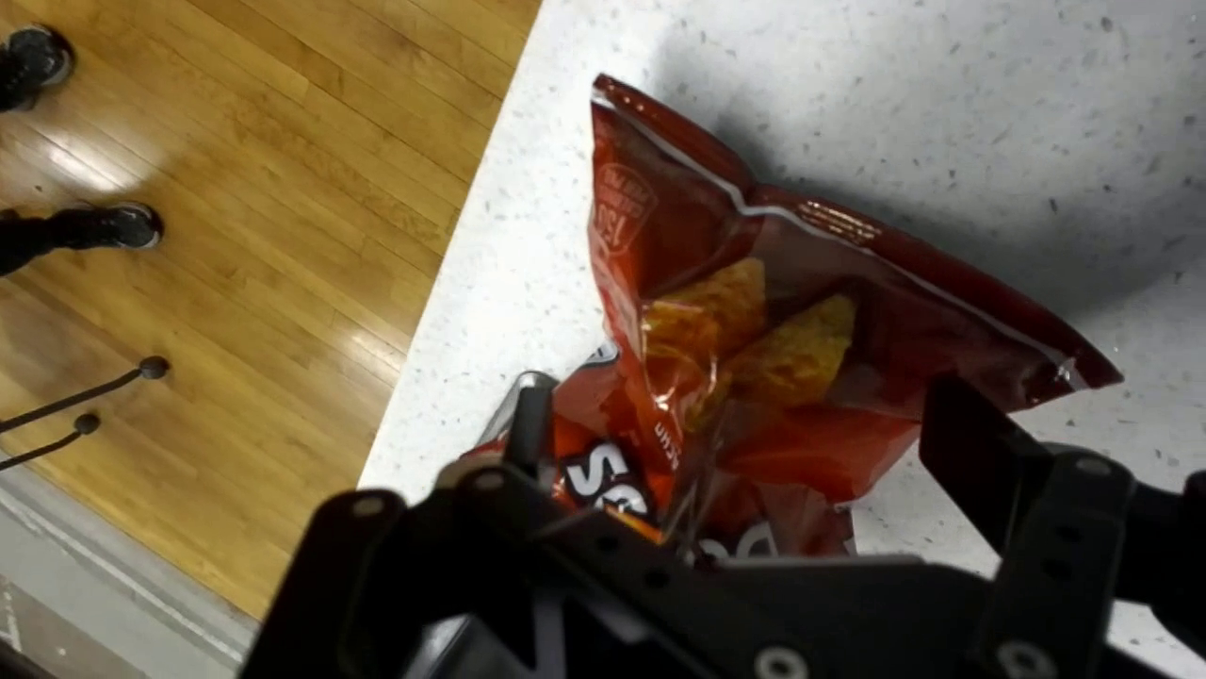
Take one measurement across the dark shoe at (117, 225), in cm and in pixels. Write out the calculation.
Physical size ~ 21.4 cm
Endpoints: (58, 226), (161, 225)
Size in the image = sqrt((161 - 58)**2 + (226 - 225)**2) = 103 px
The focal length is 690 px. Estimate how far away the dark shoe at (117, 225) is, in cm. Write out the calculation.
Distance from the camera = focal length * physical size / size in the image = 690 * 21.4 / 103 = 143.4 cm
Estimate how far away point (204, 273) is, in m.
1.451
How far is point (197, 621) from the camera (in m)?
2.296
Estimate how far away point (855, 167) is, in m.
0.172
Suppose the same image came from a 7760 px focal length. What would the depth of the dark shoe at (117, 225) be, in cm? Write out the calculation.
Distance from the camera = focal length * physical size / size in the image = 7760 * 21.4 / 103 = 1612.3 cm
